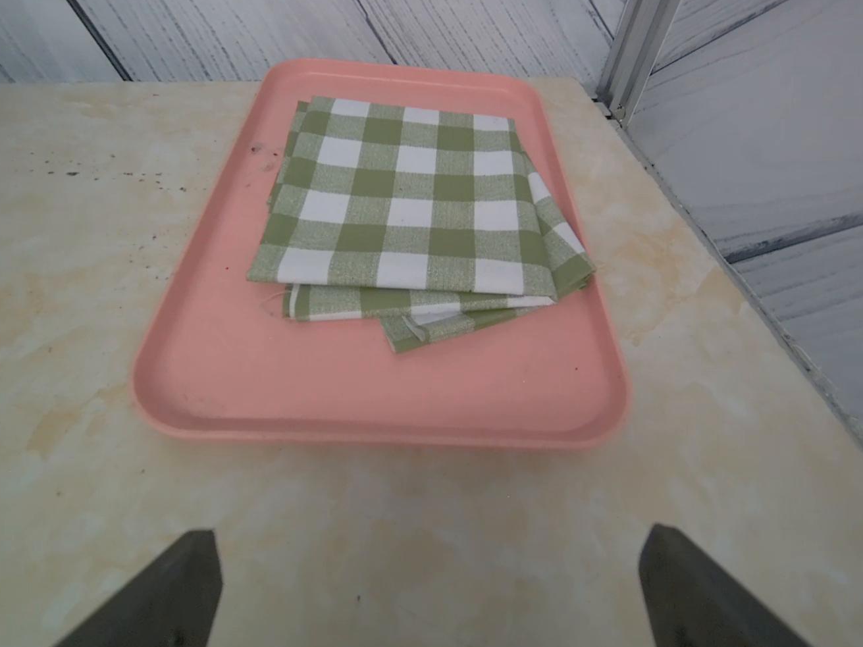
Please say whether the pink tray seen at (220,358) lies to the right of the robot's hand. No.
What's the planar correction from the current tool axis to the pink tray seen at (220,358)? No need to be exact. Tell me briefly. Go 10 centimetres to the left and 3 centimetres down.
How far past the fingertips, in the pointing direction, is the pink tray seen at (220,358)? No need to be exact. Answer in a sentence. Depth-wise, along the approach, the pink tray seen at (220,358) lies in front of the fingers by 10 centimetres.
